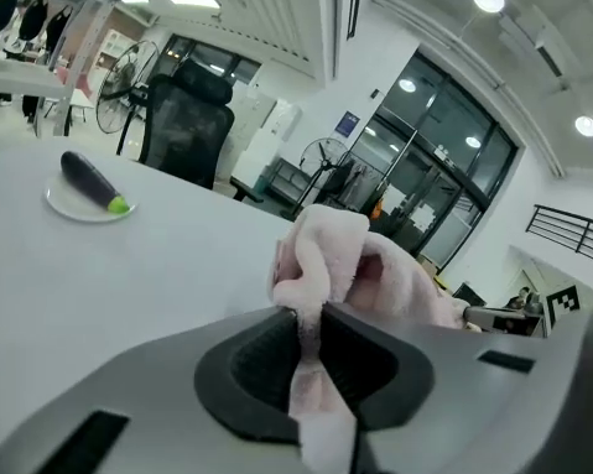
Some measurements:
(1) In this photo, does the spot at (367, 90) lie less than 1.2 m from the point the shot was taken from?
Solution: no
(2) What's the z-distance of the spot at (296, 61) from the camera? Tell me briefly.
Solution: 2.6 m from the camera.
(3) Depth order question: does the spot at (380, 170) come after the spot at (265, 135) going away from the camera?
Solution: yes
